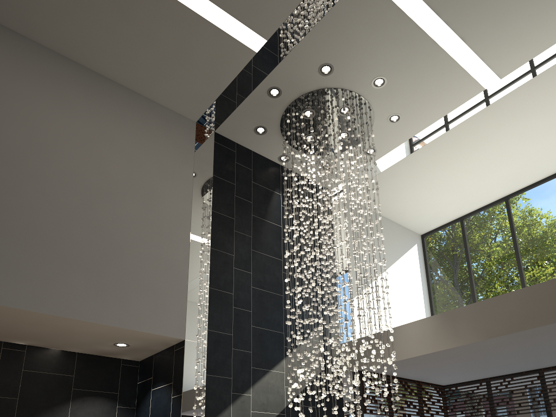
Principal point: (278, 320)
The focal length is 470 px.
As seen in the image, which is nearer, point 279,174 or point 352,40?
point 352,40

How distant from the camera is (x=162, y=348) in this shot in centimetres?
585

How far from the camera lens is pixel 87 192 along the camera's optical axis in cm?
519

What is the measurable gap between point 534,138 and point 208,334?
5.56 meters

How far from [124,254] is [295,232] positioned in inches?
82.5

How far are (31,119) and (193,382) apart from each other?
3.33m

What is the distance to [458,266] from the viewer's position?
8.82 m

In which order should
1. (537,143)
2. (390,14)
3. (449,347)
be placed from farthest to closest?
(537,143) > (449,347) > (390,14)

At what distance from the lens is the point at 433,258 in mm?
9296

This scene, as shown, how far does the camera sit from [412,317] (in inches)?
340

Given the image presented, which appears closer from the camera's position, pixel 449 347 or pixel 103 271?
pixel 103 271

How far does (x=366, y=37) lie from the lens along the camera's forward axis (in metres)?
5.28

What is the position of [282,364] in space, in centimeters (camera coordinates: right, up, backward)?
(6, -58, -633)

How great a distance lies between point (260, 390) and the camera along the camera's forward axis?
599 centimetres

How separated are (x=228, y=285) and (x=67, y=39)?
3.31m

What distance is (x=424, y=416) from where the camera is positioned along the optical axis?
26.0 ft

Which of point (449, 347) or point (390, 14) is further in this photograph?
point (449, 347)

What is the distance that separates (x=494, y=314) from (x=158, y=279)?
13.2 ft

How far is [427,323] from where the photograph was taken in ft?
20.9

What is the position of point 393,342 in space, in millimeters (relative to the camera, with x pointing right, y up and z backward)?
(1673, -308, -6758)

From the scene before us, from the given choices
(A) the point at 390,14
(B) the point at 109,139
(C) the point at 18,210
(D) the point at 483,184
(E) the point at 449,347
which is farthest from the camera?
(D) the point at 483,184

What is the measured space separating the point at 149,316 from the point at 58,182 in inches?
67.2

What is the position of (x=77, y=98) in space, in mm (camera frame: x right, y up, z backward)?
(-2318, 2570, -5410)
